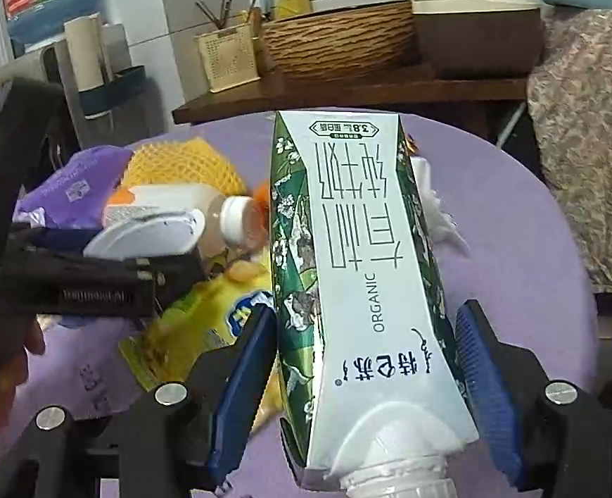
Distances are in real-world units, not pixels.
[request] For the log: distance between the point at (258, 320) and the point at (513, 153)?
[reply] Straight line: 76.7 centimetres.
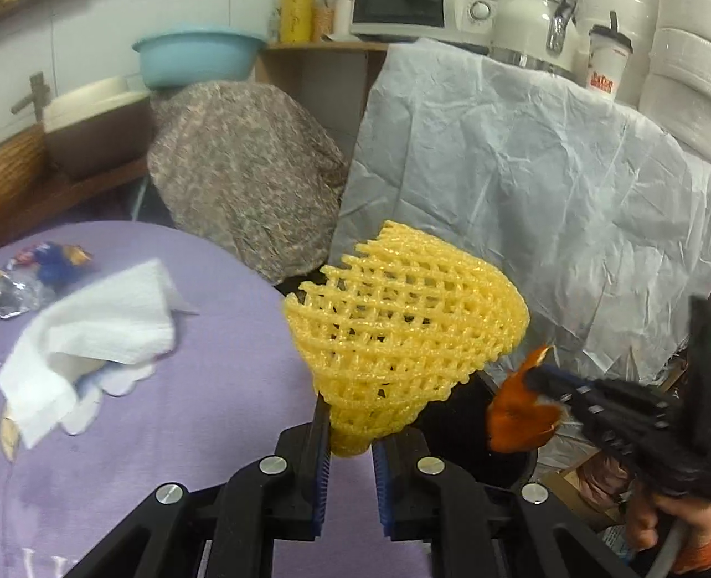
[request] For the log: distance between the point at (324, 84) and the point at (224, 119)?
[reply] Straight line: 57.2 centimetres.
